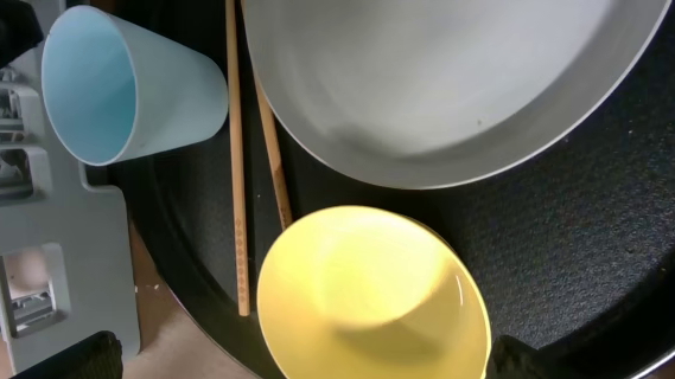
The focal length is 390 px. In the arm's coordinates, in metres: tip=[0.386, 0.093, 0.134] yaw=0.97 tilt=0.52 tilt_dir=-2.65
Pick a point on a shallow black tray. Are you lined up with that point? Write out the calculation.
Shallow black tray: at (562, 230)
Where the gripper would land: (412, 235)
Gap right in the image: about 0.069 m
Gap up in the image: about 0.009 m
Image right, in the arm's axes = (cos(yaw), sin(yaw)) = (cos(0.97), sin(0.97)) = (0.565, 0.825)
Image up, in the arm's axes = (-sin(yaw), cos(yaw)) = (-0.825, 0.565)
Move = gap right * image right + gap up * image up = 0.069 * (0.565, 0.825) + 0.009 * (-0.825, 0.565) = (0.032, 0.062) m
Target = tip + move = (0.386, 0.093) + (0.032, 0.062) = (0.418, 0.155) m
Distance to move = sqrt(0.032^2 + 0.062^2) = 0.070 m
Lined up (within 0.02 m)? 0.070 >= 0.02, so no
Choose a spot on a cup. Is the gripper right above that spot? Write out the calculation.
Cup: at (120, 104)
Where the gripper would land: (412, 235)
Gap right in the image: about -0.171 m
Gap up in the image: about 0.071 m
Image right, in the arm's axes = (cos(yaw), sin(yaw)) = (cos(0.97), sin(0.97)) = (0.565, 0.825)
Image up, in the arm's axes = (-sin(yaw), cos(yaw)) = (-0.825, 0.565)
Move = gap right * image right + gap up * image up = -0.171 * (0.565, 0.825) + 0.071 * (-0.825, 0.565) = (-0.155, -0.101) m
Target = tip + move = (0.386, 0.093) + (-0.155, -0.101) = (0.231, -0.008) m
Distance to move = sqrt((-0.155)^2 + (-0.101)^2) = 0.185 m
Lined up (within 0.02 m)? 0.185 >= 0.02, so no
